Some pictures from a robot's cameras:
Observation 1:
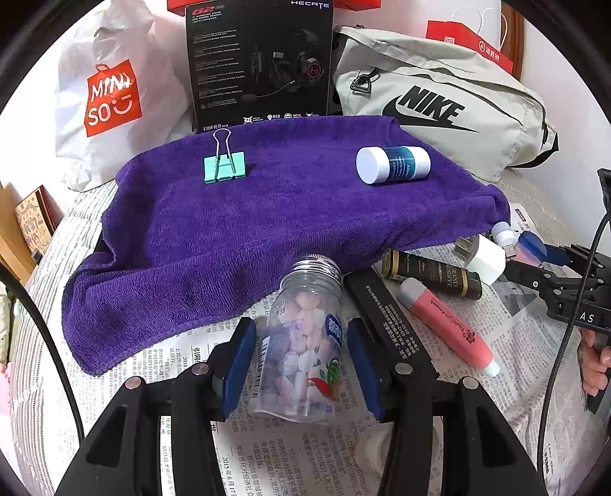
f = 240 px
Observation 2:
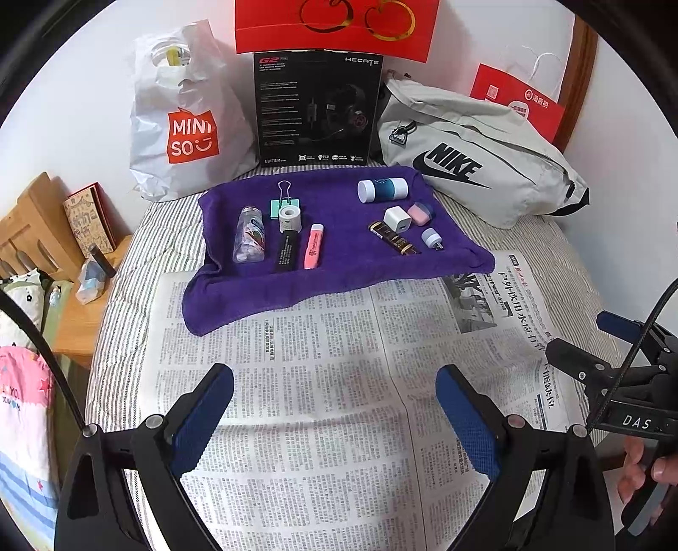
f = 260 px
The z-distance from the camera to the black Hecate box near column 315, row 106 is 0.35 m.
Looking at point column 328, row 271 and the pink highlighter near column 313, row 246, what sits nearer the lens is point column 328, row 271.
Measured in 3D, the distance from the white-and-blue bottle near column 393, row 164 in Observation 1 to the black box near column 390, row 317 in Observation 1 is 0.14 m.
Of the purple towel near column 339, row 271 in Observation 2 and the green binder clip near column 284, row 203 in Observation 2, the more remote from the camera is the green binder clip.
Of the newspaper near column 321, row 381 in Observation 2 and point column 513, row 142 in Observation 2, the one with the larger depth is point column 513, row 142 in Observation 2.
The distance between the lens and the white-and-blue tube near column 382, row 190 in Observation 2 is 0.36 m.
